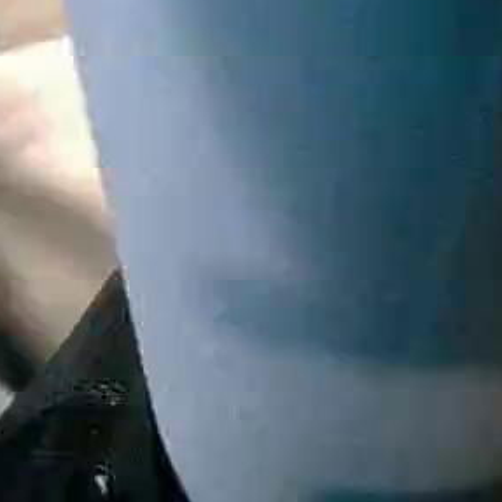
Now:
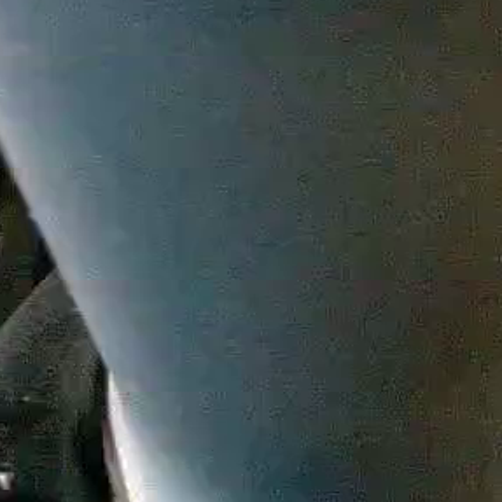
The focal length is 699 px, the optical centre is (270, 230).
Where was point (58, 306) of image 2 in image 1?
on the gripper
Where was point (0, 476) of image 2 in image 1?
on the gripper
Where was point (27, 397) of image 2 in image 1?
on the gripper
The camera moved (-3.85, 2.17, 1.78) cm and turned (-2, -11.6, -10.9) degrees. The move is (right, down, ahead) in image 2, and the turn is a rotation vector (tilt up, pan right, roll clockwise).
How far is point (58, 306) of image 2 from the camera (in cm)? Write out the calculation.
Match in image 1: it moves with the camera, so can't triangulate
Estimated depth ≈ 8.3 cm
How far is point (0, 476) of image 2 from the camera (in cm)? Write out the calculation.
Match in image 1: it moves with the camera, so can't triangulate
Estimated depth ≈ 6.3 cm
